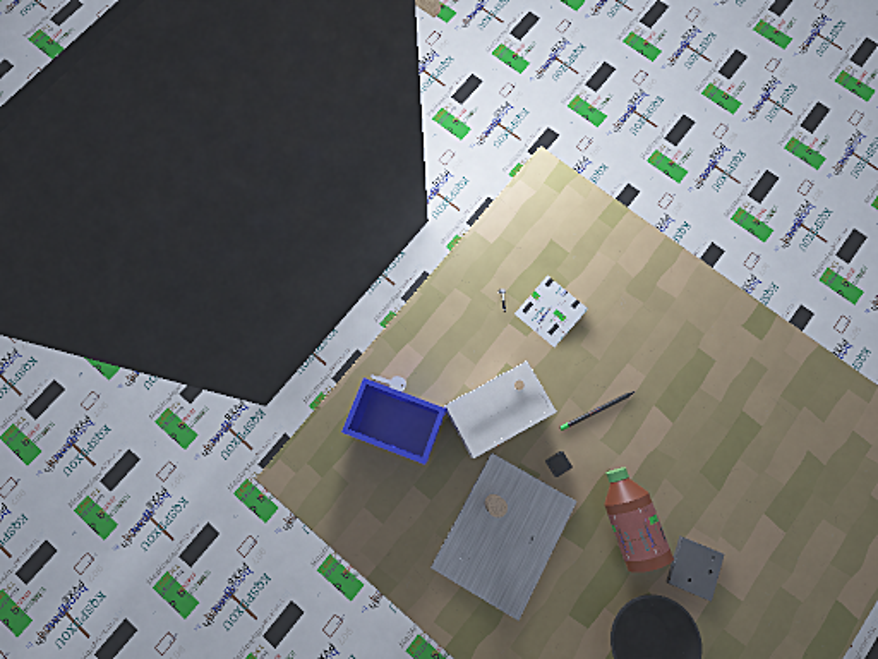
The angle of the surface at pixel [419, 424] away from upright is 90°.
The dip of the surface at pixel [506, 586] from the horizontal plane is 0°.
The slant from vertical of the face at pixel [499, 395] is 90°.
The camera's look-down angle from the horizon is 77°.
